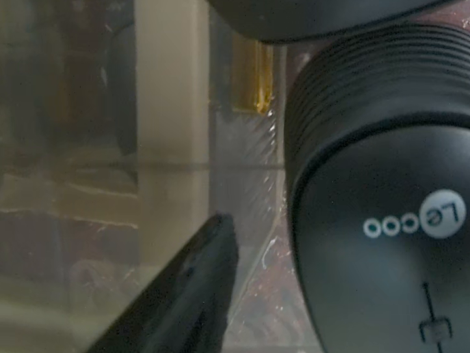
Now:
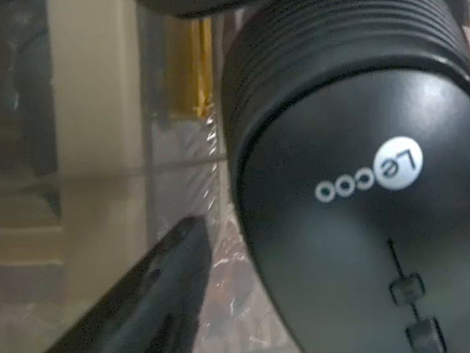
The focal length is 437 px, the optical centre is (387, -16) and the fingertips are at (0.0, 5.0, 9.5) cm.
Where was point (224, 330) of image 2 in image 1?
[270, 322]
